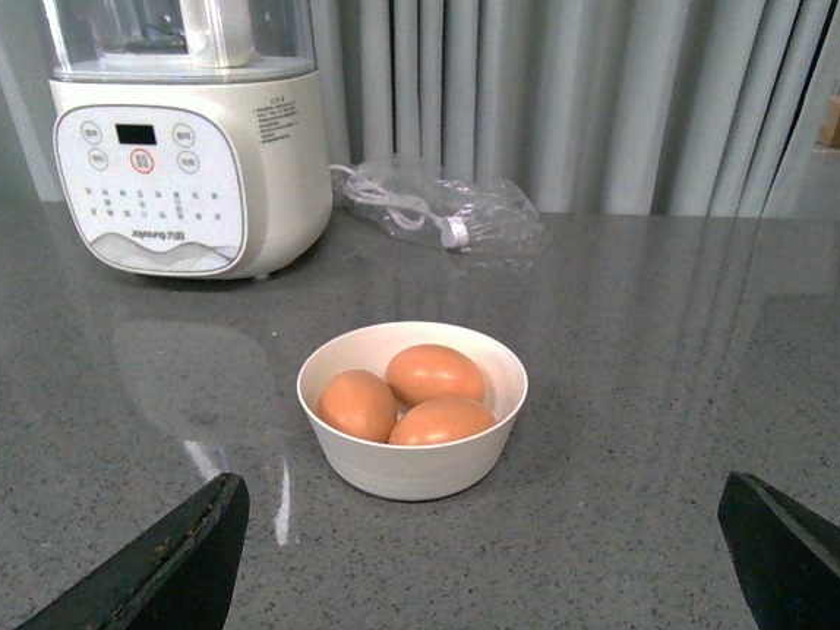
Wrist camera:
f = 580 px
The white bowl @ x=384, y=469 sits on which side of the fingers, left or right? left
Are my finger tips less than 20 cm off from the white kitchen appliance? No.
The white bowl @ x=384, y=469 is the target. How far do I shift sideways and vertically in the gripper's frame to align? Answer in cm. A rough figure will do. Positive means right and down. (-3, 11)
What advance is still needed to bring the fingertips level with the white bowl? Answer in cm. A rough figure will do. 13
